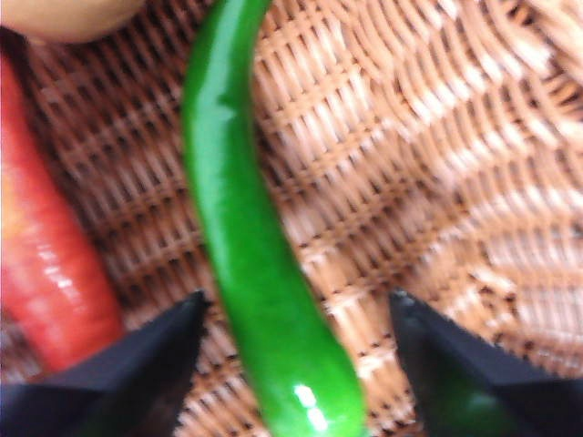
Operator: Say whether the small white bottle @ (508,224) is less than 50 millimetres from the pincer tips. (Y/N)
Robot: No small white bottle in view, so I can't say.
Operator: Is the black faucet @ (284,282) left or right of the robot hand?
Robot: There isn't a black faucet in this view.
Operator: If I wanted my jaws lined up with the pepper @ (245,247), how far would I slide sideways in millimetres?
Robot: Approximately 16 millimetres to the left.
